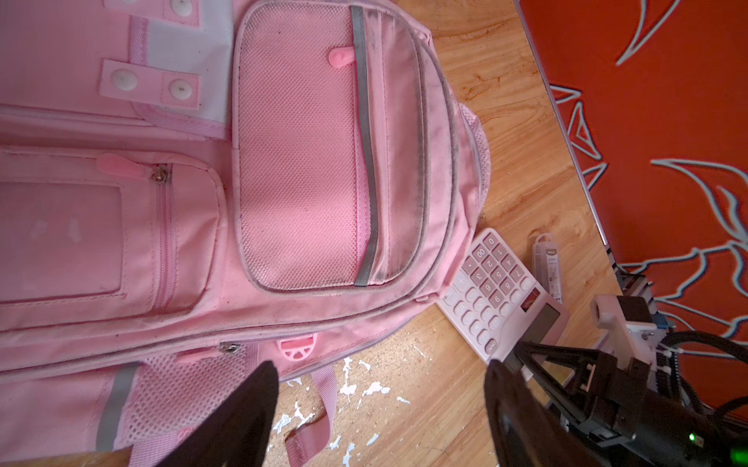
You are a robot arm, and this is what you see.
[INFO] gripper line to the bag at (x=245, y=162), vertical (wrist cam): 0.041m up
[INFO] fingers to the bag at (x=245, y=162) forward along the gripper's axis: 0.123m
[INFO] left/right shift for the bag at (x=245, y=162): 0.092m left
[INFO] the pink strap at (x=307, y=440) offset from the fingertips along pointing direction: 0.074m
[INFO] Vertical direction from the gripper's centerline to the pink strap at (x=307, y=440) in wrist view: down
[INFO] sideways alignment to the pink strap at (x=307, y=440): 0.065m left
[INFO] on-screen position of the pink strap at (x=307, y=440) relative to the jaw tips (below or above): below
